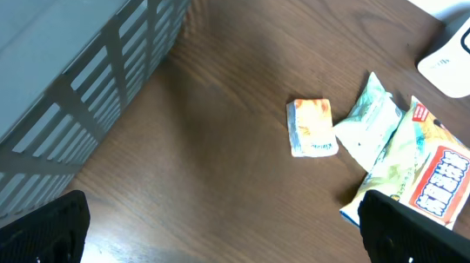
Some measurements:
| the yellow snack bag seen at (426, 167) sideways distance from gripper | right 10 inches |
| the yellow snack bag seen at (426, 167) distance along gripper axis | 8 inches |
